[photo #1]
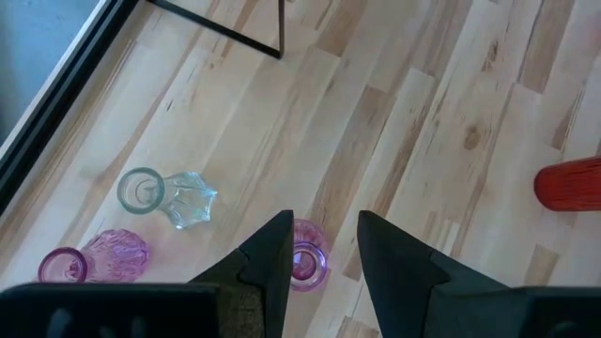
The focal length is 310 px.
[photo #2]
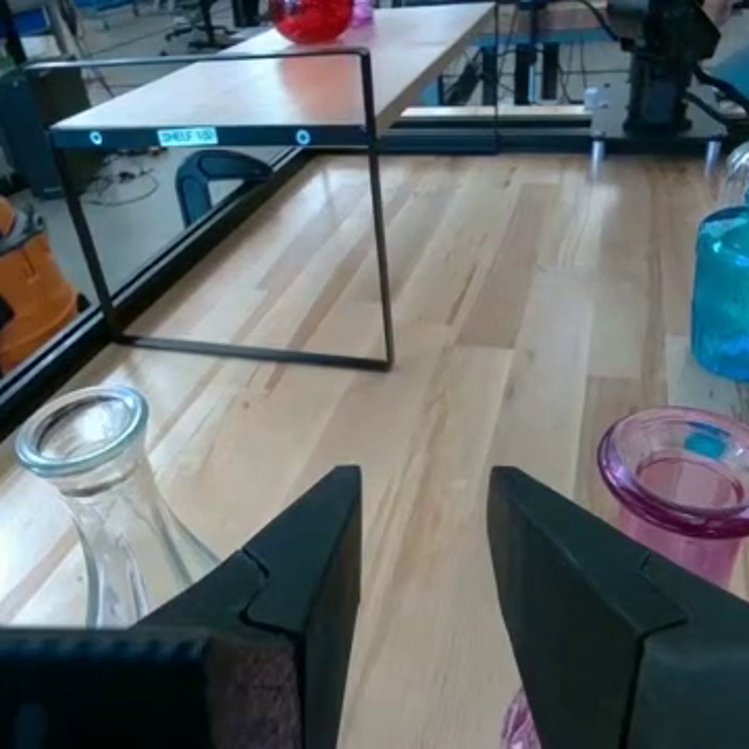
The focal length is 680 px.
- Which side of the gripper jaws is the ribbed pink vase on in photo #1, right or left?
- left
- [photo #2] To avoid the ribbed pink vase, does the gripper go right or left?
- left
